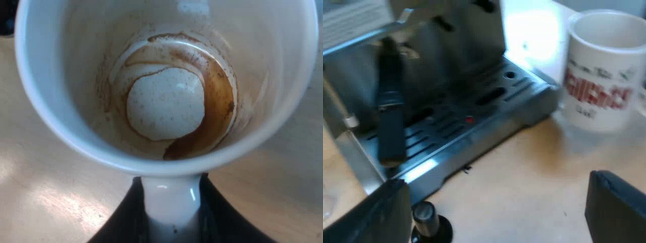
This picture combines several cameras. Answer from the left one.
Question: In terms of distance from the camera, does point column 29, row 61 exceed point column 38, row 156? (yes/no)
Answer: No.

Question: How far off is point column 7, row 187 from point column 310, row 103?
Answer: 11.9 inches.

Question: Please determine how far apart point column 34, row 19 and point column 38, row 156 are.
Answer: 9.5 inches.

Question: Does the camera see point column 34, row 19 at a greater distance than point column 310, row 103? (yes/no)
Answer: No.

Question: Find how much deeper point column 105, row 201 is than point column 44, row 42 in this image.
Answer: 7.7 inches.

